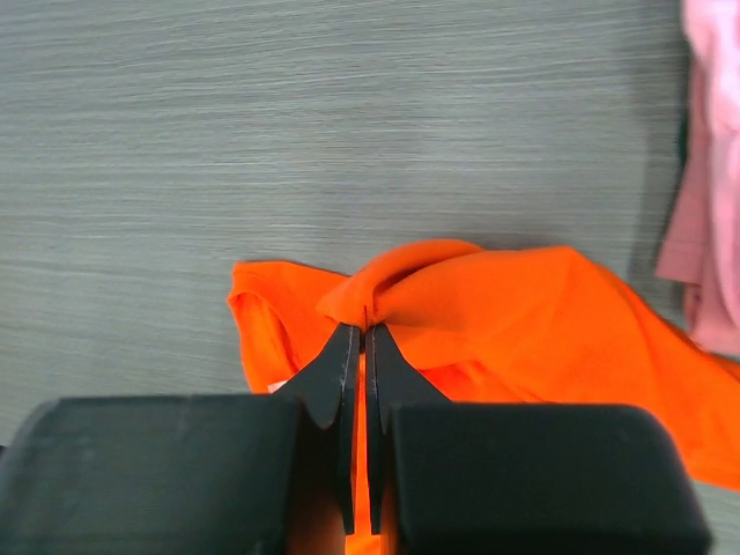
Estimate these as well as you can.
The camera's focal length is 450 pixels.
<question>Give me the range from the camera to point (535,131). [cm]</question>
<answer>32</answer>
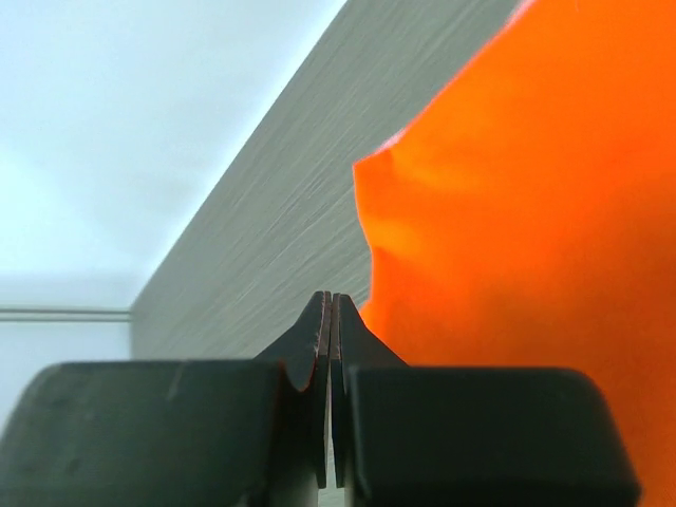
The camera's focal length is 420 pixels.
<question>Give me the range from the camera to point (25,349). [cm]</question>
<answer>88</answer>
